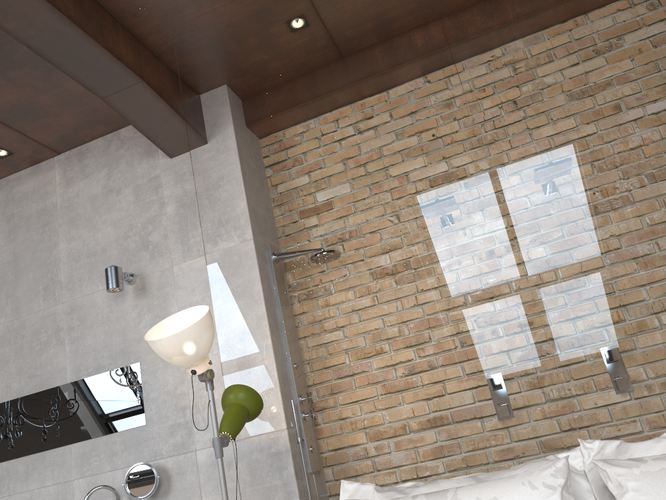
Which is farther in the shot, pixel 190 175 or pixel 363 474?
pixel 190 175

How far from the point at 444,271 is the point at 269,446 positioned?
106 cm

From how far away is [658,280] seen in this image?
2163mm

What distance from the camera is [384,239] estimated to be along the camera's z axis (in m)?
2.56

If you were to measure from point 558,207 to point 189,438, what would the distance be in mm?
2362

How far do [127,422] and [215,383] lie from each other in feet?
2.06

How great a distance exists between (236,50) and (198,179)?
743mm

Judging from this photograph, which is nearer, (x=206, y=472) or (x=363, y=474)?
(x=363, y=474)

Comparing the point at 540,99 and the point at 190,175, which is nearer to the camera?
the point at 540,99

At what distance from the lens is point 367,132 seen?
107 inches

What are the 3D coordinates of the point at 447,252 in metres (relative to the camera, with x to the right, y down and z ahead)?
(0.49, 0.01, 2.45)

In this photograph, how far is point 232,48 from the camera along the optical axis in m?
3.12

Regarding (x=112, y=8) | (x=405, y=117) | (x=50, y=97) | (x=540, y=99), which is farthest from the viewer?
(x=50, y=97)

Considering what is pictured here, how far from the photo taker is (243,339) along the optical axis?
2.67m

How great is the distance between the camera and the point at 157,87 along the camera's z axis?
11.0 ft

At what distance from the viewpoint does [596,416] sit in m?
2.12

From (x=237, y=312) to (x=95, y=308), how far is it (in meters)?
1.53

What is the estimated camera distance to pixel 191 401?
3.38m

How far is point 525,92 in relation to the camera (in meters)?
2.52

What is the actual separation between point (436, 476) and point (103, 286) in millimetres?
2551

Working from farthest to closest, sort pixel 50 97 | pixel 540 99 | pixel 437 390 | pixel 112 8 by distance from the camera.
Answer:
pixel 50 97, pixel 112 8, pixel 540 99, pixel 437 390

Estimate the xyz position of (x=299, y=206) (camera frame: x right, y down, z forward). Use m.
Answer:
(-0.16, -0.21, 2.74)

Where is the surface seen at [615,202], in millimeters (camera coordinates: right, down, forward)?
(1118, -186, 2281)
